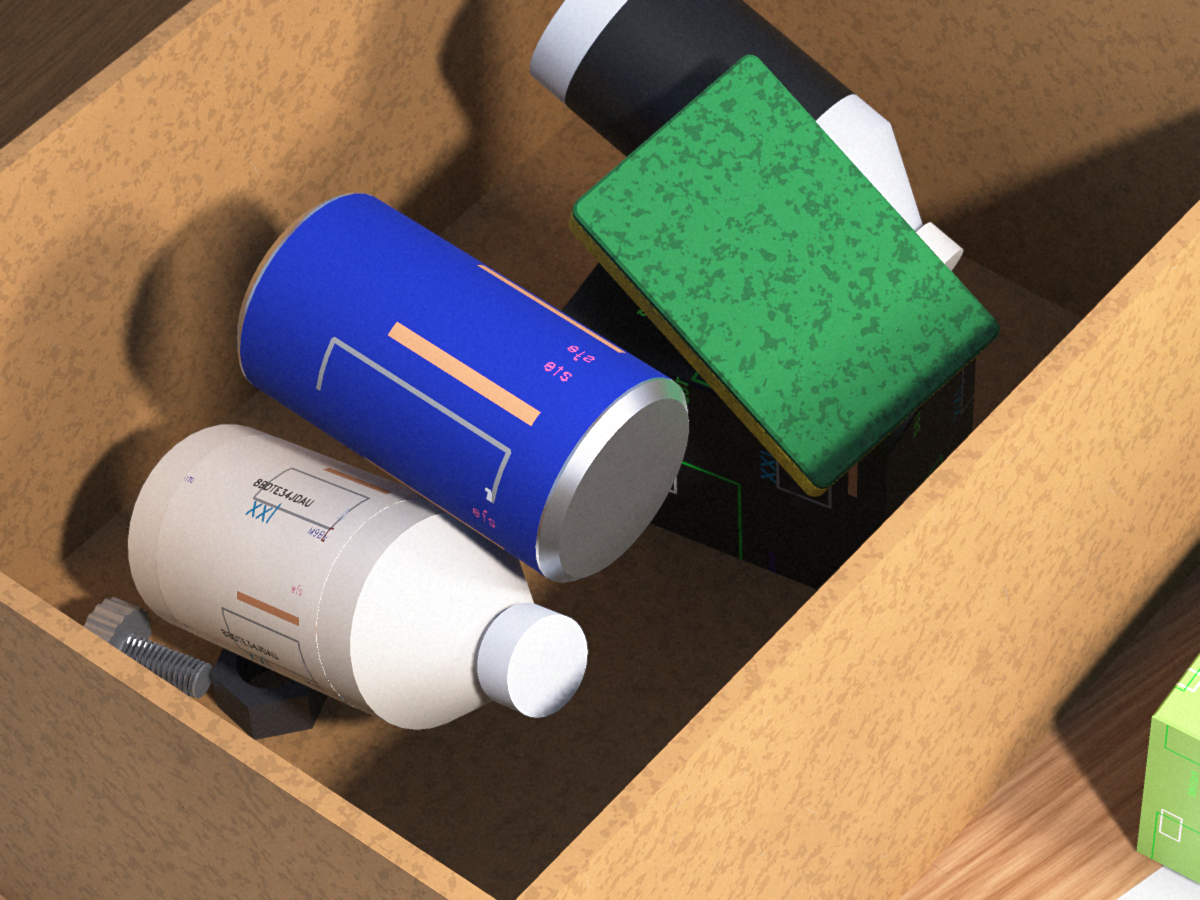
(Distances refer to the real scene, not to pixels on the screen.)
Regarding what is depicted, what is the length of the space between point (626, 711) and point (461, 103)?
23.8cm

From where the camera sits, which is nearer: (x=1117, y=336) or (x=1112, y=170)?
(x=1117, y=336)

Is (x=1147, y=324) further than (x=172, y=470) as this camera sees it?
No

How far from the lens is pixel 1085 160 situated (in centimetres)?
118.7

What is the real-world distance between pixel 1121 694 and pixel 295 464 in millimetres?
267

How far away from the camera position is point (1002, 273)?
1252 mm

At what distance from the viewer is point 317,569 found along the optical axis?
1.049 metres

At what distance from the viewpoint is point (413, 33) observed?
47.52 inches

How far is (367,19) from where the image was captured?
1.182 metres

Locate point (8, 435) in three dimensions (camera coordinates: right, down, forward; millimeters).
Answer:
(-184, -4, 1130)

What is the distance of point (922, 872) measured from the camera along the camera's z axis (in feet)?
3.583

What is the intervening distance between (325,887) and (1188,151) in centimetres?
39.5

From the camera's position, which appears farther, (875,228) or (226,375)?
(226,375)

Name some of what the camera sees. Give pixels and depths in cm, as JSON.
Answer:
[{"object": "sponge", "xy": [782, 275], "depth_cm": 107.2}, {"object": "can", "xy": [462, 385], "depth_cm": 101.3}]

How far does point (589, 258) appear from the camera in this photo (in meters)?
1.268

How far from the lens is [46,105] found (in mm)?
2456

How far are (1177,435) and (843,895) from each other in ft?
0.572

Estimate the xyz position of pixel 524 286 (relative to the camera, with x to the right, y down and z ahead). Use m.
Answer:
(-0.026, -0.057, 1.260)
